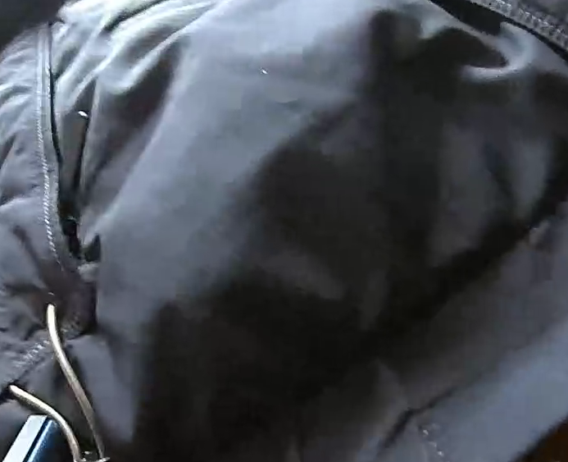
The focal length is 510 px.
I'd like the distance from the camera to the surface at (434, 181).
About 111 mm.
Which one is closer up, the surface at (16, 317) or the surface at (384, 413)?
The surface at (384, 413) is in front.
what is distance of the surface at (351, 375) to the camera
Depth: 105 mm.
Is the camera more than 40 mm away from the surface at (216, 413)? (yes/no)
yes
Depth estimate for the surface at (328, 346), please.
The surface at (328, 346) sits about 106 mm away.
